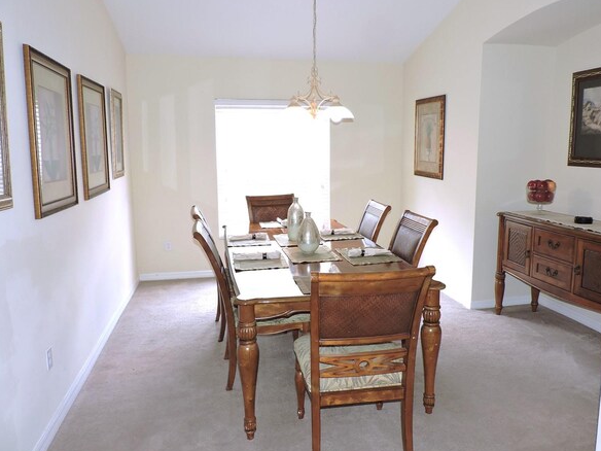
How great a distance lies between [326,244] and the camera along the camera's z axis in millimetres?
3454

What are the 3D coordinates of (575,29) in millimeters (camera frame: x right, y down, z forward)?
(2106, -1500, 3692)

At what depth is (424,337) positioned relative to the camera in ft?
8.41

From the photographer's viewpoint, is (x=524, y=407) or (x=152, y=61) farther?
(x=152, y=61)

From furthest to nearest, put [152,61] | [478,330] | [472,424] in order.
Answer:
[152,61] > [478,330] > [472,424]

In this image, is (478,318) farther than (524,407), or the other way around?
(478,318)

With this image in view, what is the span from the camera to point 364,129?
18.1 feet

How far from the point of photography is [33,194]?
235 centimetres

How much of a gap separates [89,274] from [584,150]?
3.78 m

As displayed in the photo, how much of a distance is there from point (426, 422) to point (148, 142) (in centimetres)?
388

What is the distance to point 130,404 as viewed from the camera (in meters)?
2.82

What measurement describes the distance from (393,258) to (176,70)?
331cm

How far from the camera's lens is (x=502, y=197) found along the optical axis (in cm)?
423

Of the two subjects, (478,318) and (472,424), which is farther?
(478,318)

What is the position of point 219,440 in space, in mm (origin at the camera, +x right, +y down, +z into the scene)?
(-403, 1071, 2478)

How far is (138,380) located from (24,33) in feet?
6.72

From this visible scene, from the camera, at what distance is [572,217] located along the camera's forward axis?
3.77 m

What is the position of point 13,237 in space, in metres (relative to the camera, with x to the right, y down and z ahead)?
(-1.22, 0.05, 2.13)

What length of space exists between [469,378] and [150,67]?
413 centimetres

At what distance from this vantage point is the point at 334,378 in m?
2.13

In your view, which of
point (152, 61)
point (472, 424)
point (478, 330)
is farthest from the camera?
point (152, 61)

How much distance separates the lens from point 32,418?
2.30m

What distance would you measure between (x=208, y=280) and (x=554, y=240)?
11.2 ft
